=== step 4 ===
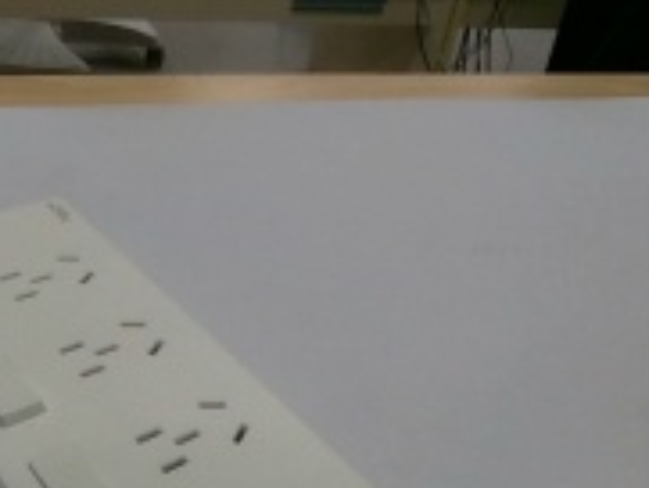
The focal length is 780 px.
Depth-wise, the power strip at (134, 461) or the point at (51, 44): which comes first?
power strip at (134, 461)
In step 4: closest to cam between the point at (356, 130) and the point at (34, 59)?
point at (356, 130)
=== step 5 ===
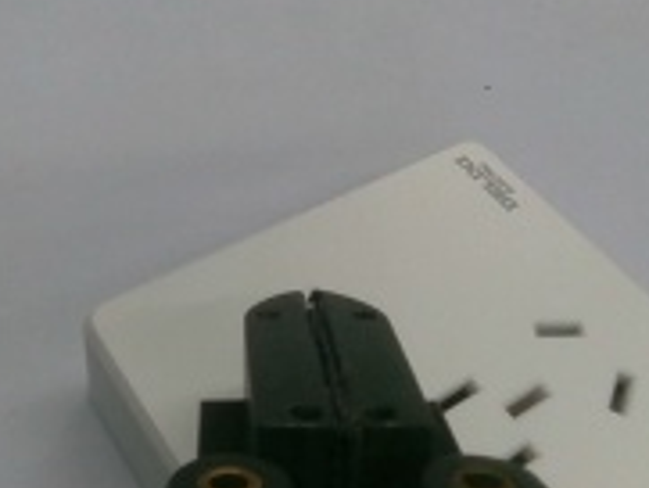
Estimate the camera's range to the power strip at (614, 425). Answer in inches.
4.8
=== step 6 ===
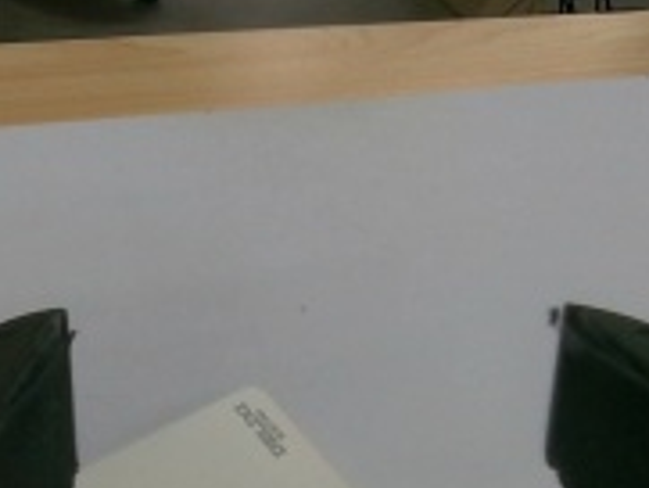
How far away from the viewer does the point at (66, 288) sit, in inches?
8.4
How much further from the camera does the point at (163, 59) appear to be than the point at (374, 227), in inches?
3.8
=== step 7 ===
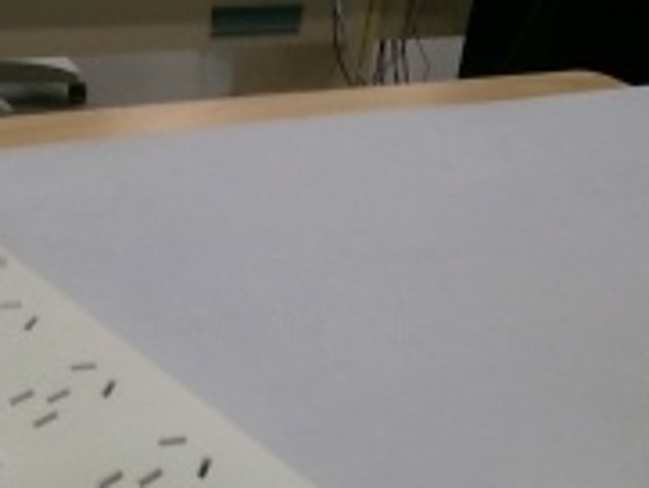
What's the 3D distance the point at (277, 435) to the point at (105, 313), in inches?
3.7
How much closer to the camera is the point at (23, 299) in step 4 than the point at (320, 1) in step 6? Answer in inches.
62.2
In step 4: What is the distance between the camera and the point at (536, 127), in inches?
21.5
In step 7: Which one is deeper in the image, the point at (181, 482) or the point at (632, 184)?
point at (632, 184)
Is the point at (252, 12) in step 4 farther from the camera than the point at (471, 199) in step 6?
Yes
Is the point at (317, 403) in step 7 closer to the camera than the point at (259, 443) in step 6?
No
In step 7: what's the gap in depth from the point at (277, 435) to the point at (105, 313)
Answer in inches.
1.7
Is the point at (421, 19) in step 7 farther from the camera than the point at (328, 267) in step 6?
Yes
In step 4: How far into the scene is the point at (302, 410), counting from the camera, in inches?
10.7
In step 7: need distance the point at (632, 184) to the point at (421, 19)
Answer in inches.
56.2
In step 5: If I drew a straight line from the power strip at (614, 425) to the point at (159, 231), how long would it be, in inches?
3.7
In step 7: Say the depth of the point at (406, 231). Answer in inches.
16.4
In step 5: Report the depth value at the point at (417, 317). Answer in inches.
5.1
